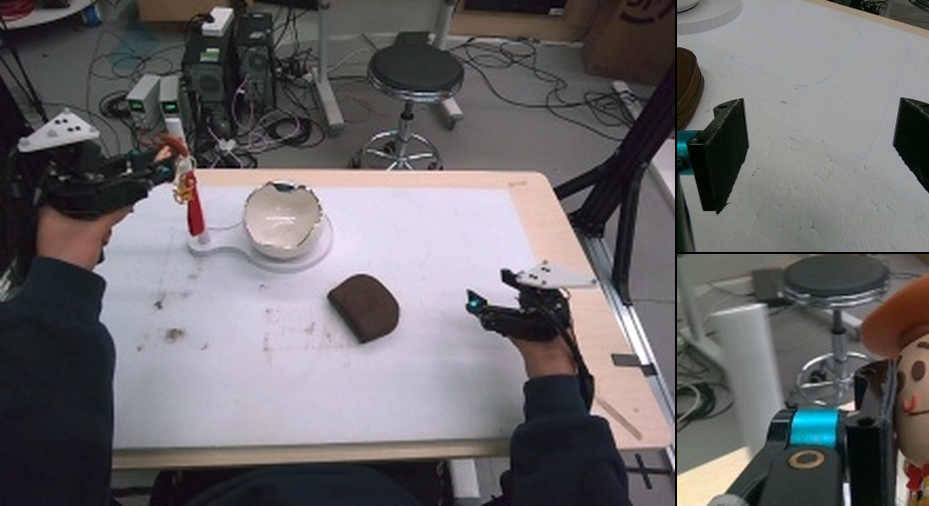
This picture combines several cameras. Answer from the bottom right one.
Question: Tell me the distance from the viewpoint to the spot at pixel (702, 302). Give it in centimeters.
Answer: 240.7

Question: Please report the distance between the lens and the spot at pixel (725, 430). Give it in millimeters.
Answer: 1551

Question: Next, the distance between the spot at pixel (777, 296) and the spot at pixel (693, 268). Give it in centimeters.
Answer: 42.6

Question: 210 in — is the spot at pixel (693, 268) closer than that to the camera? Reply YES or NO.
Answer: YES

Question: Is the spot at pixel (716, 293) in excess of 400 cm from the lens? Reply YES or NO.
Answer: NO

